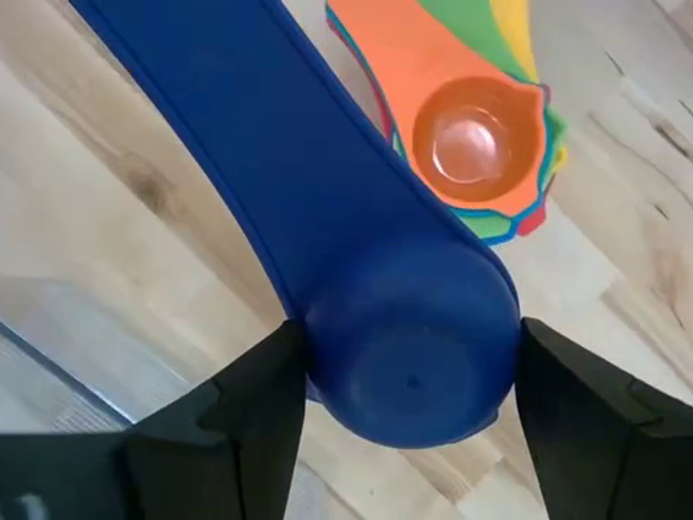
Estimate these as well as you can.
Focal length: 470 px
Is the nested cups @ (488, 130) less than 39cm out from the lens? yes
Give the depth of the point at (672, 85) relative to the camera. (in centimetres) 28.2cm
Distance of the dark blue measuring cup @ (365, 289) from the lens (centimetres)? 9.2cm
If I'm looking through this camera, how far away is the point at (624, 61) (centimetres)? 28.1cm
Compute the depth of the point at (28, 106) in camera coordinates. (in centimetres) 27.4cm
Camera-wise, the point at (361, 74) or the point at (441, 44), which is closer? the point at (441, 44)
How much distance separates the camera from the point at (72, 426) (centimetres)? 28.2cm
